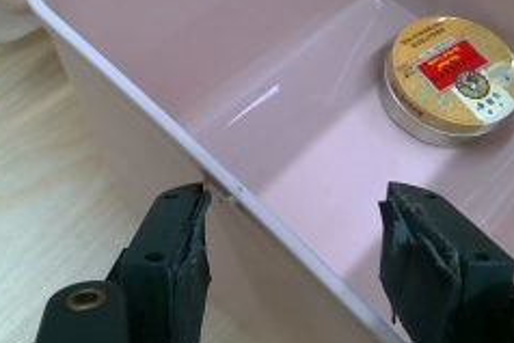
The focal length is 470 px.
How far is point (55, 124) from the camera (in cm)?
23.5
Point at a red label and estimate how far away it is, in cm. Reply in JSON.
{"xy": [458, 59], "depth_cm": 24.0}
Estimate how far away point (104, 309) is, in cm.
6.7
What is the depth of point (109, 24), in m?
0.174
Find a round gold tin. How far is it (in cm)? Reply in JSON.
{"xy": [452, 89], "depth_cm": 23.3}
